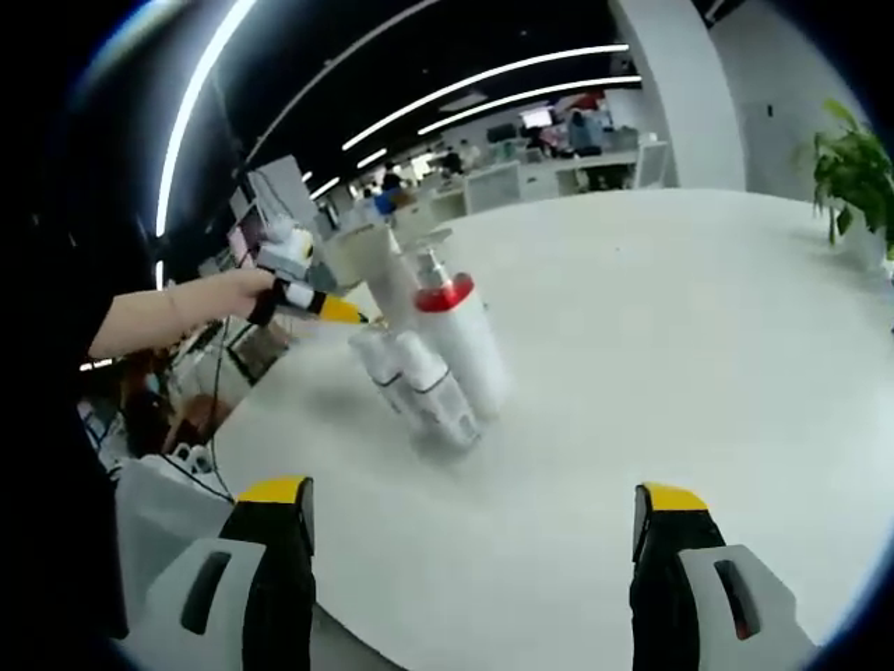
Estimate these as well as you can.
**Question:** Determine whether the white squeeze tube located at (442, 401) is wider than 40mm.
**Answer:** No.

**Question:** depth of the white squeeze tube located at (442, 401)
In mm, please. No need to be exact.
**Answer:** 206mm.

